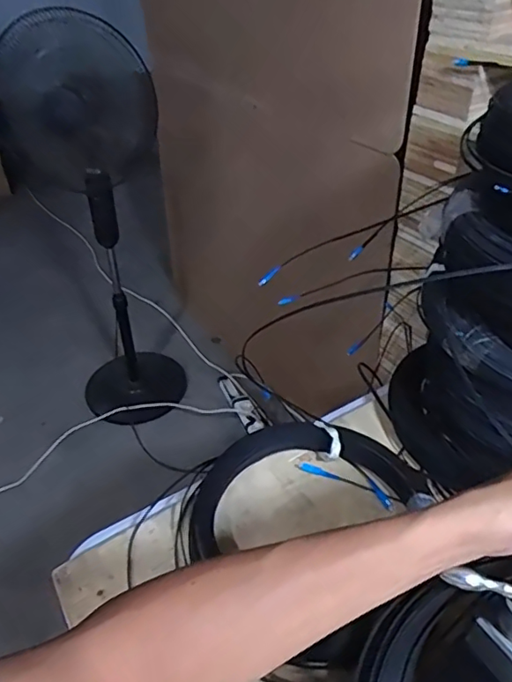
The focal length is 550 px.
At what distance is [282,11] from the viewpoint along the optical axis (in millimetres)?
1406

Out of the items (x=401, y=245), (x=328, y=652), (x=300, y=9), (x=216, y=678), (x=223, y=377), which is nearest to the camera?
(x=216, y=678)

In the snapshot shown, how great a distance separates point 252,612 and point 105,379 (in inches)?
70.15

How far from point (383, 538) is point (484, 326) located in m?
0.386

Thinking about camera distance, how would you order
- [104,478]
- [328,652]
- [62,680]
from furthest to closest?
[104,478] > [328,652] > [62,680]

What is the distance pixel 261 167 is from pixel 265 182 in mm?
66

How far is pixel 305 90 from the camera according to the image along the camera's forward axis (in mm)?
1614

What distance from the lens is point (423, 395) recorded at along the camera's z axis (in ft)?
2.486

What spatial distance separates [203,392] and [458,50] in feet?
4.629

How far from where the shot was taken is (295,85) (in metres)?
1.587

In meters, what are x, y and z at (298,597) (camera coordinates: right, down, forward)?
(0.025, 0.155, 0.334)

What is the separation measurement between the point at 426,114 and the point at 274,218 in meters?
1.025

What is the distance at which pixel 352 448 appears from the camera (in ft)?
2.454

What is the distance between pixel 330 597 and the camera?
0.336m

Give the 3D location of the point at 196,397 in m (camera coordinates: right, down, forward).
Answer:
(-0.221, 0.211, 2.031)

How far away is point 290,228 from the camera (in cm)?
206.1

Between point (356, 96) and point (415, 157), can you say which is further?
point (356, 96)

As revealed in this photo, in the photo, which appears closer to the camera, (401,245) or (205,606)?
(205,606)

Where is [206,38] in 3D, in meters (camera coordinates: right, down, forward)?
(-0.122, -0.745, 1.334)

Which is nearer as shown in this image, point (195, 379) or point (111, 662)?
point (111, 662)

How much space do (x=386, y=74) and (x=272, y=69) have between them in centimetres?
39.4

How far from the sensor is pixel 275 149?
1758mm

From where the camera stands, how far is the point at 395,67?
5.567ft
